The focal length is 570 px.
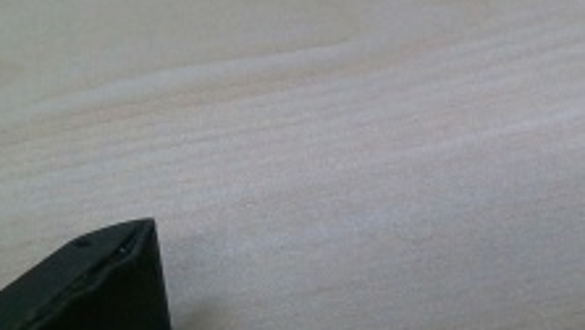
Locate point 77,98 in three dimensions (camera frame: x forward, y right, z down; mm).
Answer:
(133, -45, -14)

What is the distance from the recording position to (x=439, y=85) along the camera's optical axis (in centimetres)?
12.0

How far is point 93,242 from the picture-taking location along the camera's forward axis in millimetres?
83

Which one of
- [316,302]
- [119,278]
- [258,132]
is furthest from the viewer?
[258,132]

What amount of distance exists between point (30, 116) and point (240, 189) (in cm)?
5.0

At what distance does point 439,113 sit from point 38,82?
87 millimetres

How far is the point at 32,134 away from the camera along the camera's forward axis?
12.9cm

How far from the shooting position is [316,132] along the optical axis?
11.9 cm

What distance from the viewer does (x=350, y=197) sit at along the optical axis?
0.360 feet

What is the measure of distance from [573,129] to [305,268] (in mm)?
61

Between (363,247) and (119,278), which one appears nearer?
(119,278)

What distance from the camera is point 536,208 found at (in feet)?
0.34

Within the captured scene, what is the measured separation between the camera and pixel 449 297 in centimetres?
9.6

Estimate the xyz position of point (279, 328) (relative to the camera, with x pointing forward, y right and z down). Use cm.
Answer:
(9.9, -0.2, 2.9)

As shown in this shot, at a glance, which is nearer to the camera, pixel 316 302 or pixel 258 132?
pixel 316 302

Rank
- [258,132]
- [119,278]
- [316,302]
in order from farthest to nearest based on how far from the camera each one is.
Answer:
[258,132] > [316,302] > [119,278]

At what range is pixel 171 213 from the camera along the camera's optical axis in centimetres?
11.4

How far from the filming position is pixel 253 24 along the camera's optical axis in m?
0.14

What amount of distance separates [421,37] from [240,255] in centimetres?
6.2

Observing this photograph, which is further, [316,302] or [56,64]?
[56,64]

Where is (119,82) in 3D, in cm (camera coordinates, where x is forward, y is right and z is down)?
(13.3, -3.6, -1.7)

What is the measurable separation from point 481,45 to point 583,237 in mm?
49

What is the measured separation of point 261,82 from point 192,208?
3.2cm
